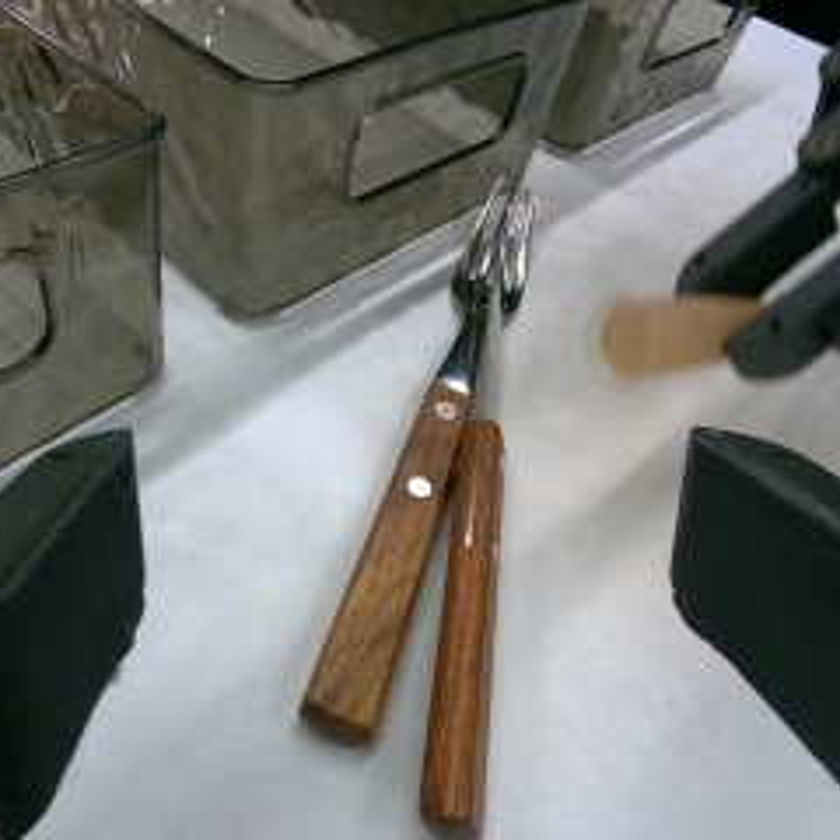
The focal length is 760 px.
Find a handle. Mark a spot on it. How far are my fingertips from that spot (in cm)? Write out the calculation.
Where the fingertips would meet: at (414, 471), depth ≈ 11.4 cm
Handle: at (341, 705), depth ≈ 15.3 cm
Ahead = object depth − fingertip depth = 15.3 − 11.4 = 3.9 cm
Right of the fingertips ≈ -1.1 cm
Down from the fingertips ≈ 5.0 cm
Distance = √(ahead² + right² + down²) = √(3.9² + (-1.1)² + 5.0²) = 6.4 cm
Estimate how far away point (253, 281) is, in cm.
22.2
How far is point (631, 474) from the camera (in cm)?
21.7
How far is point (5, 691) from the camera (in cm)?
6.4
